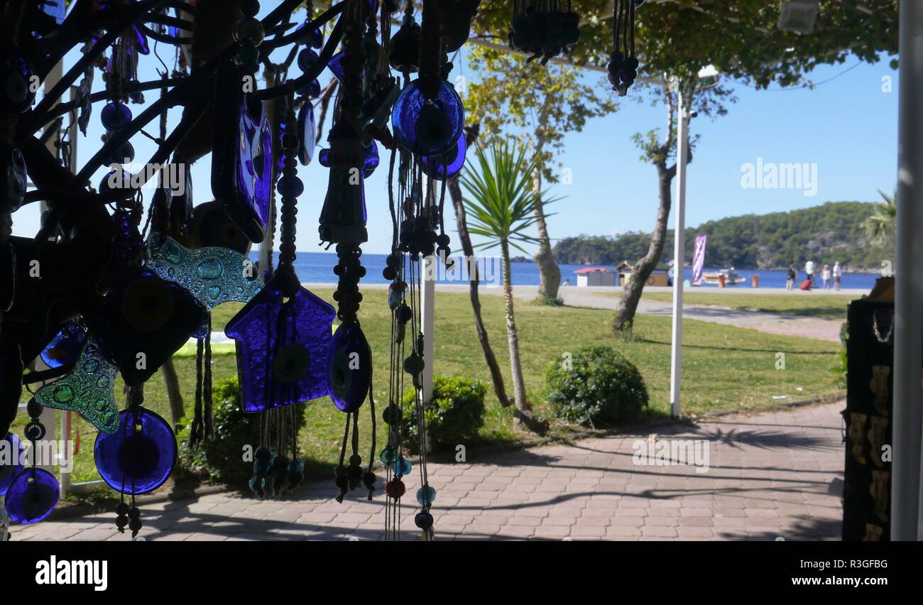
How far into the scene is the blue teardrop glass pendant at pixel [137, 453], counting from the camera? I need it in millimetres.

861

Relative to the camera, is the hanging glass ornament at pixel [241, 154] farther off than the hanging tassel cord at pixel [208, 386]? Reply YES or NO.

NO

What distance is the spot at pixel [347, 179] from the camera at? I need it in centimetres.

81.4

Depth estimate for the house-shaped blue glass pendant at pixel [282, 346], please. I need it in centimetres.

80.7

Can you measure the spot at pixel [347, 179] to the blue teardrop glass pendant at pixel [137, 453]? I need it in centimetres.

29.5

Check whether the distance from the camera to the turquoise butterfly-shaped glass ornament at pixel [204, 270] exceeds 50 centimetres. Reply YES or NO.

YES

